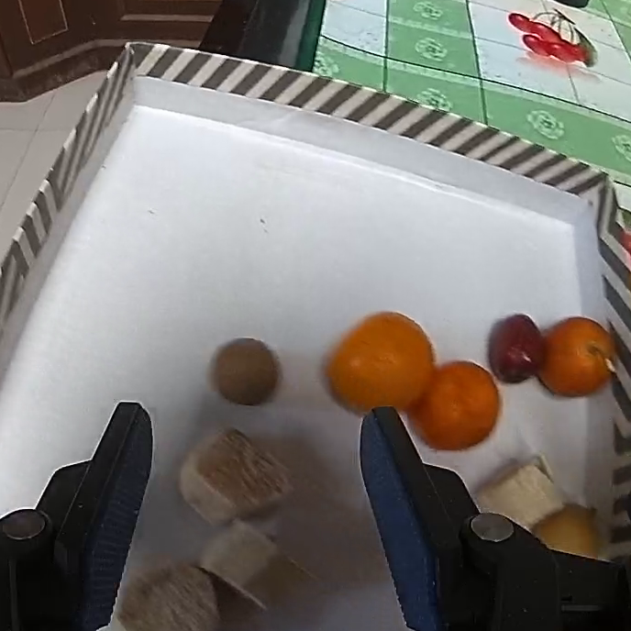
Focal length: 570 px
<question>To pass between the dark red date and the brown kiwi without going around either, which side of the dark red date should the fingers skim past, left or right?</question>
<answer>Left</answer>
<question>With a barrier placed midway between the dark red date and the brown kiwi, which side of it in the image, left or right, would the arm reach to grab the brown kiwi?</question>
<answer>Left</answer>
